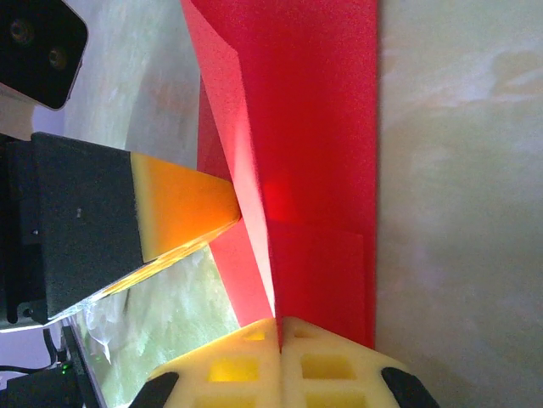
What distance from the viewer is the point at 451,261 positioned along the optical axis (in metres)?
0.069

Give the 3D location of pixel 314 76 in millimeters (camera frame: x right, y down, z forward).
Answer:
(12, -37, 95)

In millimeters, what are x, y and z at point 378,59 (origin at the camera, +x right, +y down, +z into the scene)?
(27, -37, 83)

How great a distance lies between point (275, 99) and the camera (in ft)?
0.347

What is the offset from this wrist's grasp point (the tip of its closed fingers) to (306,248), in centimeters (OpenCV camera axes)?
(0.8, -2.4, 0.4)

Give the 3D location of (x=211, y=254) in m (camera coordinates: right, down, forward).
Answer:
(-0.028, 0.022, 0.147)

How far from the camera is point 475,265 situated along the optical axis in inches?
2.57

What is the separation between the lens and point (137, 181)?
0.340 ft

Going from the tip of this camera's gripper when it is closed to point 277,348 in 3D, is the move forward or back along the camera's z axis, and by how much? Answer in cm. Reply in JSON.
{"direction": "back", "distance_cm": 2.1}

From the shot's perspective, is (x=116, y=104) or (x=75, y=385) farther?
(x=75, y=385)

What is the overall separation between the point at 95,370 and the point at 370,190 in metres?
0.356

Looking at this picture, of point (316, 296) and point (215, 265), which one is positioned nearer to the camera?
point (316, 296)

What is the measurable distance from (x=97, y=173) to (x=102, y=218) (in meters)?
0.014

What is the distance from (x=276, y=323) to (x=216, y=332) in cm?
6.9

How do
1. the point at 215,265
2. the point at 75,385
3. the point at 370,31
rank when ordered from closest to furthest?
the point at 370,31 → the point at 215,265 → the point at 75,385

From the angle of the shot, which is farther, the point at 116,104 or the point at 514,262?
the point at 116,104

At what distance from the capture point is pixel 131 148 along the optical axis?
0.241 metres

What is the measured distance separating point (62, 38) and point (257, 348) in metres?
0.150

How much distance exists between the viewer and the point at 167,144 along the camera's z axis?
0.187 metres

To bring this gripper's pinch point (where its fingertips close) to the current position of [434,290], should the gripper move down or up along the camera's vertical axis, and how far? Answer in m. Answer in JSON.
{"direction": "up", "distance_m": 0.018}

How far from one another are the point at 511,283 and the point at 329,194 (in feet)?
0.151

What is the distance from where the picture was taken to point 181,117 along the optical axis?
17.3cm

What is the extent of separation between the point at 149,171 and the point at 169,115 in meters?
0.092

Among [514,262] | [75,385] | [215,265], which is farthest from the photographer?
[75,385]

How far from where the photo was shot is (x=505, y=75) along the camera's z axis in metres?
0.062

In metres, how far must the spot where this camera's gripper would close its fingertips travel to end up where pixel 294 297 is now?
0.011

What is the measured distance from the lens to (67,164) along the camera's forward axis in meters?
0.104
